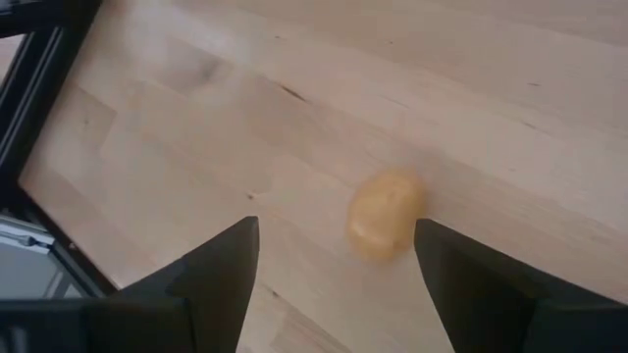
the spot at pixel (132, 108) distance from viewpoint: 32 cm
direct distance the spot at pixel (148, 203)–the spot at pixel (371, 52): 24 cm
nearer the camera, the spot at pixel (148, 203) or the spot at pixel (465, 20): the spot at pixel (465, 20)
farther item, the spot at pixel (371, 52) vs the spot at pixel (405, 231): the spot at pixel (371, 52)
